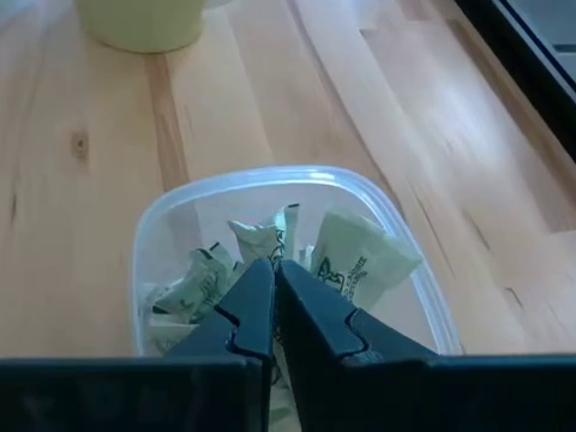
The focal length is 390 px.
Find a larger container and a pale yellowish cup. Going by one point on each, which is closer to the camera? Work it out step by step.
Larger container: pixel (233, 193), depth ≈ 12.6 cm
Pale yellowish cup: pixel (141, 25), depth ≈ 20.2 cm
Depths: 12.6 < 20.2
Answer: larger container
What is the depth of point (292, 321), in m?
0.09
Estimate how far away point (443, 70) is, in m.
0.25
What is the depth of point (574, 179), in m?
0.22
